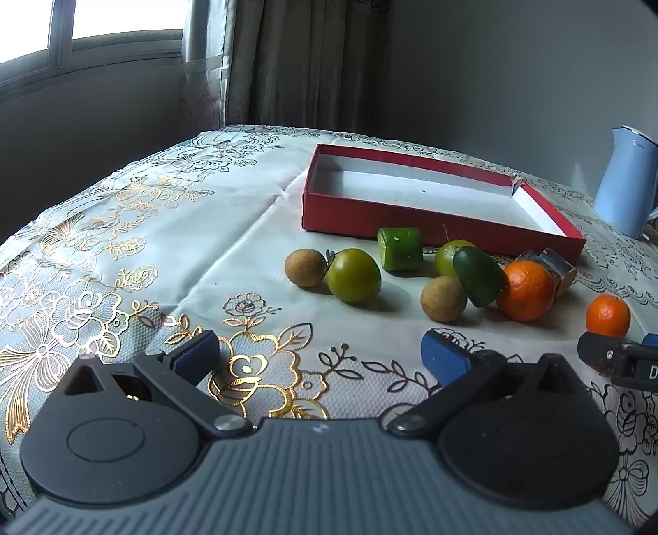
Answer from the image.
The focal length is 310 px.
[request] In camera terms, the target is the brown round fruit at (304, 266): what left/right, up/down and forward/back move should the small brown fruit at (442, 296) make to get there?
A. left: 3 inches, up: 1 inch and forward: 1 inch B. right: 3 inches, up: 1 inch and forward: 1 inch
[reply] A
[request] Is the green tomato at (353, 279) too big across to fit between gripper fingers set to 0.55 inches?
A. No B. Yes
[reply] B
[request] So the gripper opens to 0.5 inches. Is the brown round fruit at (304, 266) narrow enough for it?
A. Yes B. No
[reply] B
